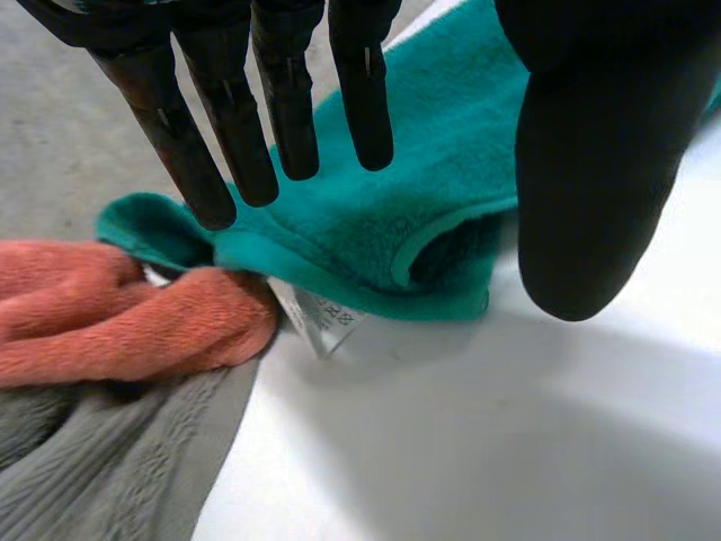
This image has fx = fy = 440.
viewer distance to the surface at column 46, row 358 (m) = 0.164
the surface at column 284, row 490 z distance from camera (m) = 0.148
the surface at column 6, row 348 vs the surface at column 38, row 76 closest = surface at column 6, row 348
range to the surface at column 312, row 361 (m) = 0.185
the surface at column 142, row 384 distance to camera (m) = 0.197
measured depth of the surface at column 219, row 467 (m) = 0.170
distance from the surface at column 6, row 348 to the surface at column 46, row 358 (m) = 0.014
